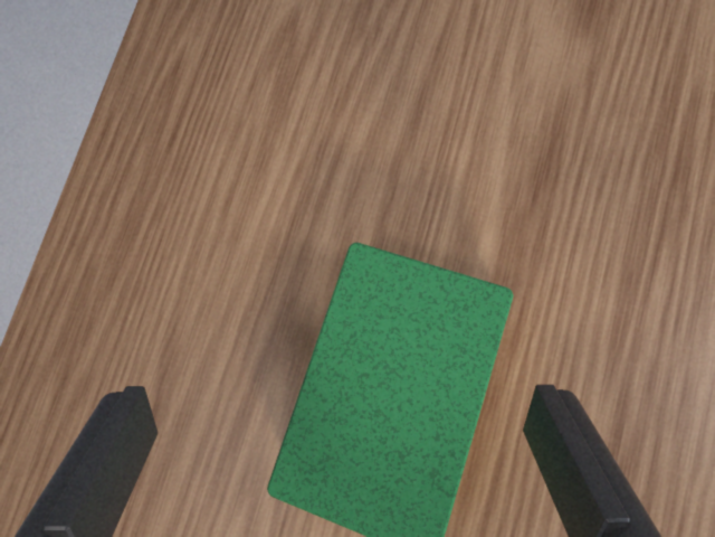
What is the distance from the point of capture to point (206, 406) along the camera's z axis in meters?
0.213

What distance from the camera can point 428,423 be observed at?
0.169 m

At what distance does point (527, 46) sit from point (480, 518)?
0.224 m

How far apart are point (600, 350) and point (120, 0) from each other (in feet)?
5.497

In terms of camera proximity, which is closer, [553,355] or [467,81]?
[553,355]

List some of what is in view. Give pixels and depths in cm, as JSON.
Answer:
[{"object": "sponge", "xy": [391, 396], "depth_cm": 17.2}]

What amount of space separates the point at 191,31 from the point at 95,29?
4.737 ft

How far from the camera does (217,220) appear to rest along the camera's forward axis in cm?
22.9

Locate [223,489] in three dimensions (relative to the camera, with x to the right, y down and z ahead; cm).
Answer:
(-6.2, 10.2, 20.6)

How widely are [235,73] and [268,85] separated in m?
0.021

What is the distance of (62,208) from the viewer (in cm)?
24.1

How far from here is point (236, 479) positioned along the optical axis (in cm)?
20.6

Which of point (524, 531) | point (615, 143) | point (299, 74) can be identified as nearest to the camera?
point (524, 531)

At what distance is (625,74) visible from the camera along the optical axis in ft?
0.709

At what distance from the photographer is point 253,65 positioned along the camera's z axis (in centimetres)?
24.2

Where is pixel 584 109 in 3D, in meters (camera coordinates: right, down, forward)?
(0.110, -0.077, 0.216)

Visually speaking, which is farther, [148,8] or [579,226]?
[148,8]

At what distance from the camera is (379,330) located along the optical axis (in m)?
0.177
